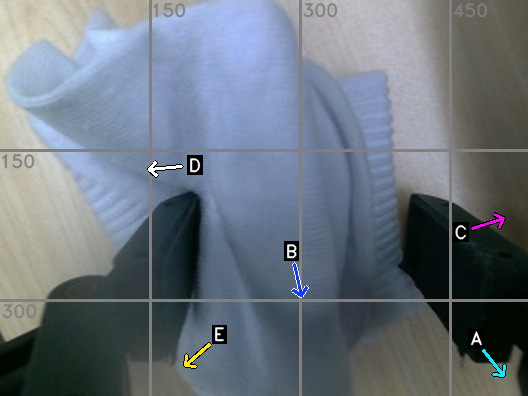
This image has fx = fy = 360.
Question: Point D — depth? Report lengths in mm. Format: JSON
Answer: {"value_mm": 98}

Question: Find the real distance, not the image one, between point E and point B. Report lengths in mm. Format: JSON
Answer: {"value_mm": 42}

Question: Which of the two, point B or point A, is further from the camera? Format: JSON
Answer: {"value": "point A"}

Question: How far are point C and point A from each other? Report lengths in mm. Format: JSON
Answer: {"value_mm": 51}

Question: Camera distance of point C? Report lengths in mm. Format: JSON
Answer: {"value_mm": 108}

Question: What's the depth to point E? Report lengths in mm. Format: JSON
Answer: {"value_mm": 102}

